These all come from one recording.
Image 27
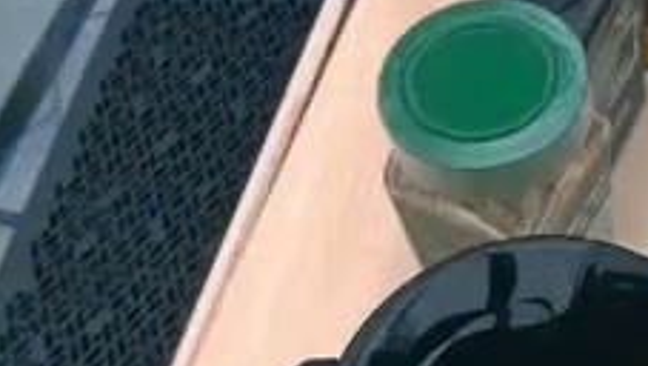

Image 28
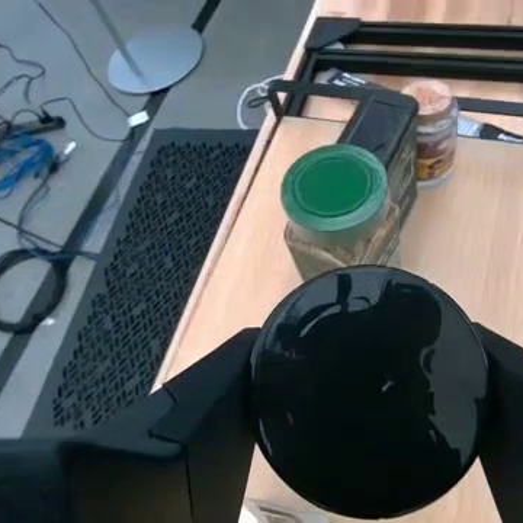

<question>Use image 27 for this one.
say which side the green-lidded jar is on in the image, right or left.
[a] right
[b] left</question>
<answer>[a] right</answer>
